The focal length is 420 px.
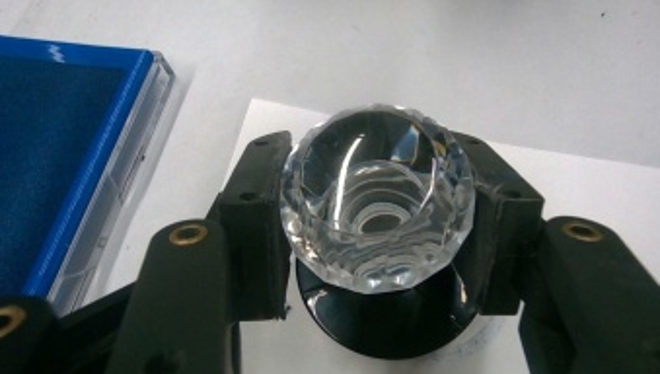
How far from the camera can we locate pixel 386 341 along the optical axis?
9.9cm

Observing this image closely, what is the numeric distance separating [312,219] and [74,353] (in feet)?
0.156

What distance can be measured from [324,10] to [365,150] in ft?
0.326

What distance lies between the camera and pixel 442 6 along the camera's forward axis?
167 mm

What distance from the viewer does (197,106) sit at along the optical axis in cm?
16.3

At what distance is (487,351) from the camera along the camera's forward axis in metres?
0.116

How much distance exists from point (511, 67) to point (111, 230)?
0.152 meters

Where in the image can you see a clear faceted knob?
[376, 199]

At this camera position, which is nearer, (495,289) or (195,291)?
(195,291)

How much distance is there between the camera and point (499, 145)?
0.140m

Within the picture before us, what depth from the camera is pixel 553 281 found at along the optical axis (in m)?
0.070

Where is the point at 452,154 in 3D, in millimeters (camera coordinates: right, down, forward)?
(27, -7, 93)

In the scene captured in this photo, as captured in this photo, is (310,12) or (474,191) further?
(310,12)

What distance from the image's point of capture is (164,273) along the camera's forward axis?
6.8 centimetres

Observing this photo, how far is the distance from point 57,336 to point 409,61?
138 millimetres

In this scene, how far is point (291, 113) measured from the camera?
15.6 cm

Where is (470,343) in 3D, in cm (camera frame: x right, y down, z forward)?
(4.0, 4.4, 11.7)
